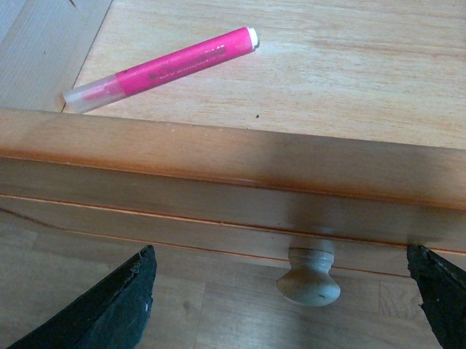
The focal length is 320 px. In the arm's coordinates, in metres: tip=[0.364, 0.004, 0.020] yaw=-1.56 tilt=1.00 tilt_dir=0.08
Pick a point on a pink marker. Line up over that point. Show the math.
Pink marker: pixel (103, 91)
Spot straight below the gripper: (277, 252)
Gap right in the image ≈ -0.108 m
Gap up in the image ≈ 0.114 m
Image right, in the arm's axes = (cos(yaw), sin(yaw)) = (cos(-1.56), sin(-1.56)) = (0.011, -1.000)
Image up, in the arm's axes = (-sin(yaw), cos(yaw)) = (1.000, 0.011)
Move = gap right × image right + gap up × image up = -0.108 × (0.011, -1.000) + 0.114 × (1.000, 0.011) = (0.113, 0.109) m
Goal = tip + move = (0.364, 0.004) + (0.113, 0.109) = (0.477, 0.113) m
Distance to move = √(0.113² + 0.109²) = 0.157 m
Lined up already (within 0.02 m)? 0.157 ≥ 0.02, so no
